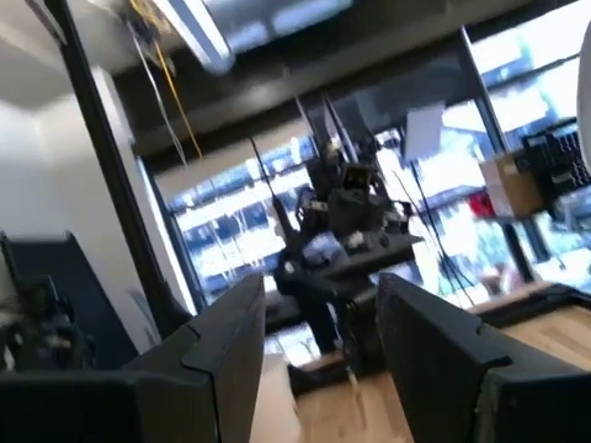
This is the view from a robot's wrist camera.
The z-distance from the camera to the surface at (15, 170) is 3.13 m.
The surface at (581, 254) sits 3.50 m from the camera.
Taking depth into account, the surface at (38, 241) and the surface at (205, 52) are 2.00 m apart.
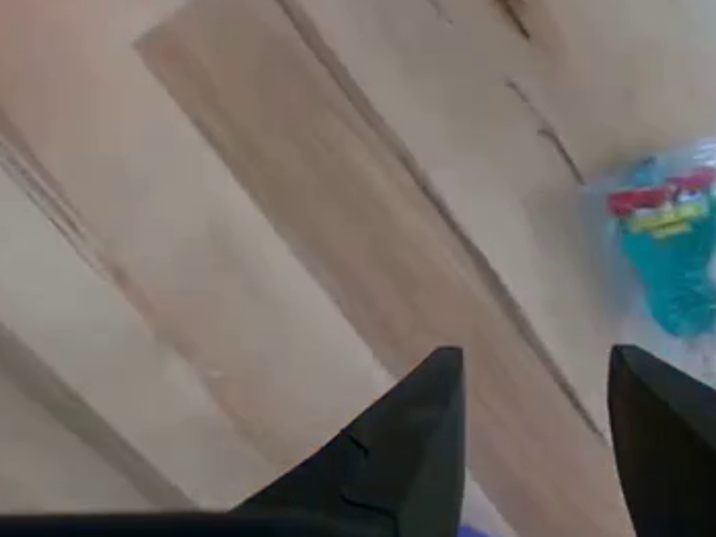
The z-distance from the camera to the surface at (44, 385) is 0.22 m.
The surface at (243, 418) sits 0.22 m from the camera.
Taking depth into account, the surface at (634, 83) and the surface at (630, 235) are 0.04 m apart.
